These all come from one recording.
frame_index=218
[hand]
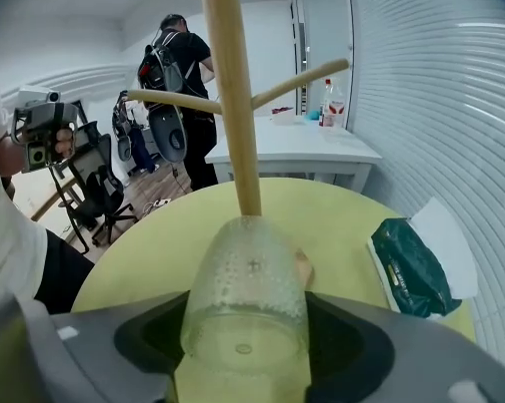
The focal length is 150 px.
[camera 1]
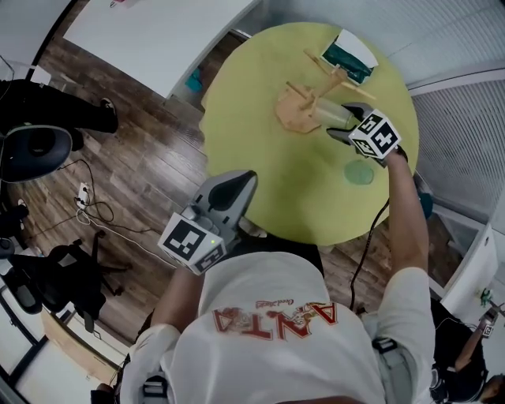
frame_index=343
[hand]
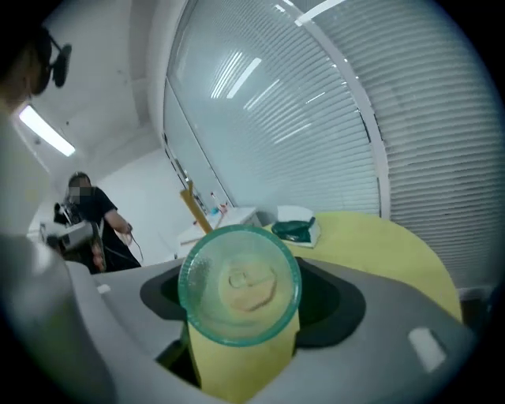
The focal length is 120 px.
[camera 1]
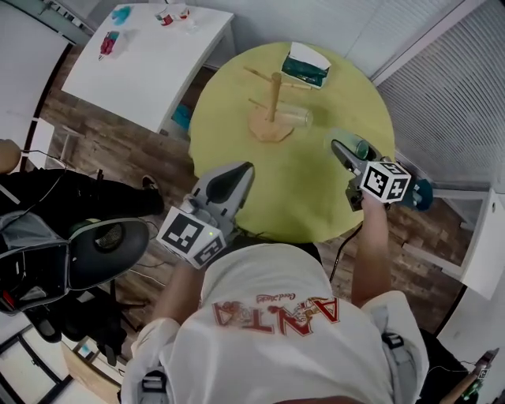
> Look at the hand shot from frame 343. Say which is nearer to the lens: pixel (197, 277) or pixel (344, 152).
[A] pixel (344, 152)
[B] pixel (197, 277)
B
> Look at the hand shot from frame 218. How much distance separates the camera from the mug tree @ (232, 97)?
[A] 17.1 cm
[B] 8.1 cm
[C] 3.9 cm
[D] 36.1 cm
B
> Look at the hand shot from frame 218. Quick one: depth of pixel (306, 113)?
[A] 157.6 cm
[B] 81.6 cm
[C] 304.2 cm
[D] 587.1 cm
A
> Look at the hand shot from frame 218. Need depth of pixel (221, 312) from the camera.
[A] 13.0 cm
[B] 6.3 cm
B
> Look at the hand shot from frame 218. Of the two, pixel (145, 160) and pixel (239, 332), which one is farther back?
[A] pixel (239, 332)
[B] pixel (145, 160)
B
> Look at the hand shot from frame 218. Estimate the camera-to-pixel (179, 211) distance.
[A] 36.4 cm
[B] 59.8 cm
A
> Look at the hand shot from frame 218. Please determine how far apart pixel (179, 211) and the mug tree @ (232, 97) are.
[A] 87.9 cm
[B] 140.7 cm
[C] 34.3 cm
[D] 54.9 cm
C
